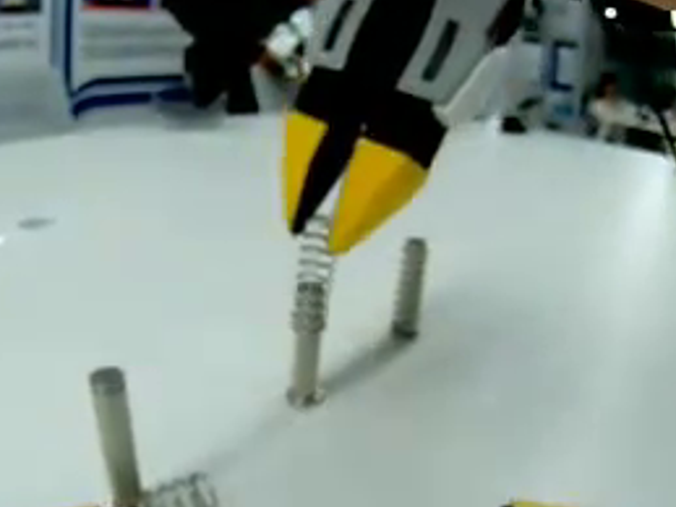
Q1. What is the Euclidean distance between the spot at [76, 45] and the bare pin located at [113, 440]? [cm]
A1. 231 centimeters

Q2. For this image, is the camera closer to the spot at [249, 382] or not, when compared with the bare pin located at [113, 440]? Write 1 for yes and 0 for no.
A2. 0

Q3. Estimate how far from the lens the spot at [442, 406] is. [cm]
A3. 26 centimeters

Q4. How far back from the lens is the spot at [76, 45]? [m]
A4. 2.01 meters

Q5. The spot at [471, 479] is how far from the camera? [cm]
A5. 21 centimeters

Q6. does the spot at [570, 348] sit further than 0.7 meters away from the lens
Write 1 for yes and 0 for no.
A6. 0

